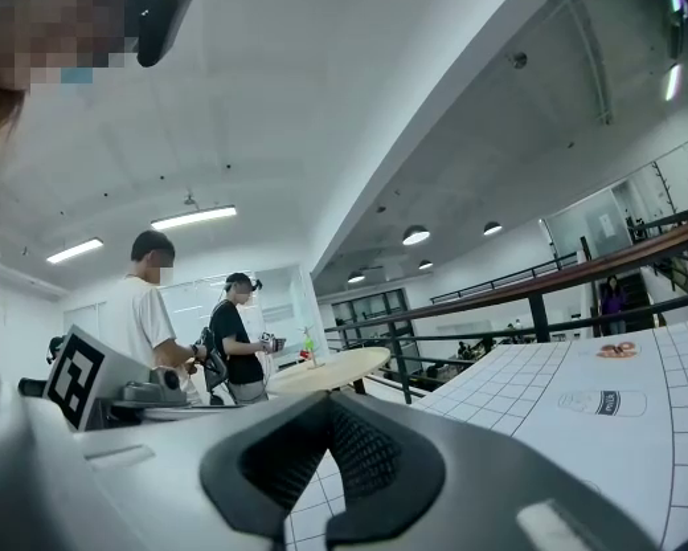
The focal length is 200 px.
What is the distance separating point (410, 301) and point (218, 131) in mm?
5400

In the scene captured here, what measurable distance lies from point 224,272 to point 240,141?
1.923 meters

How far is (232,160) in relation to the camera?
7.324 feet

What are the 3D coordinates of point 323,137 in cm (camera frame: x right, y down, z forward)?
(-20.1, -149.2, 192.7)

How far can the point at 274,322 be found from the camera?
316.9 cm

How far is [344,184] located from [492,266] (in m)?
4.249

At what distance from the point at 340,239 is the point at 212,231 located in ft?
7.552

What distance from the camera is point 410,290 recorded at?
5.459m

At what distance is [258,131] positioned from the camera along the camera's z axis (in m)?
1.994

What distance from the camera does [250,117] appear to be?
5.869 feet

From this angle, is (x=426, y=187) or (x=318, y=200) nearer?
(x=318, y=200)

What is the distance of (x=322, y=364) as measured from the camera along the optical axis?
1341 millimetres

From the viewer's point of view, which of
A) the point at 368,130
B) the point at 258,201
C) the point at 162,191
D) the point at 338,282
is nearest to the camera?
the point at 368,130

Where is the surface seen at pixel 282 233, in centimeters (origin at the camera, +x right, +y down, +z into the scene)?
(-106.1, -73.8, 334.8)

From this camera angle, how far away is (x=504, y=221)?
12.984 feet

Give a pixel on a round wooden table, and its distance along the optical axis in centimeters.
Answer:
[330, 370], 116.2 centimeters

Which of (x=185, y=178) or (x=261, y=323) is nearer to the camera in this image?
(x=185, y=178)

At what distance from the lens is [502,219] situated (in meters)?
3.972
